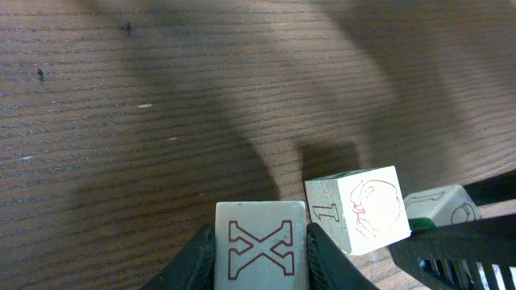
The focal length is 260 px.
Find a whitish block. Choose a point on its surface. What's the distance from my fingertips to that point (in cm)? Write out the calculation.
Where the fingertips would meet: at (257, 238), depth: about 9.5 cm
Whitish block: at (260, 226), depth: about 8.4 cm
Ahead = object depth - fingertip depth = 8.4 - 9.5 = -1.1 cm
Right of the fingertips: about 0.1 cm
Down from the fingertips: about -0.8 cm
Distance = sqrt(ahead^2 + right^2 + down^2) = sqrt((-1.1)^2 + 0.1^2 + (-0.8)^2) = 1.4 cm
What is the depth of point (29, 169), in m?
0.092
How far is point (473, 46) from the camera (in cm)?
19.5
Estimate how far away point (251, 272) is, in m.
0.080
